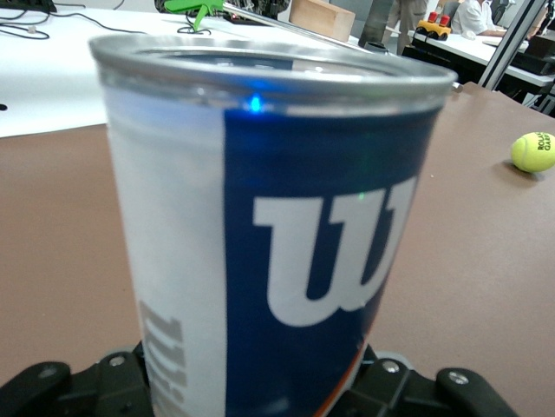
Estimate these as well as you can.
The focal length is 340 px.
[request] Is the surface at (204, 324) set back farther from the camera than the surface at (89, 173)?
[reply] no
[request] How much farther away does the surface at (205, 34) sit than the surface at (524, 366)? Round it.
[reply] Around 60 cm, I think.
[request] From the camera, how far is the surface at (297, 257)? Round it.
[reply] That's 7 cm.
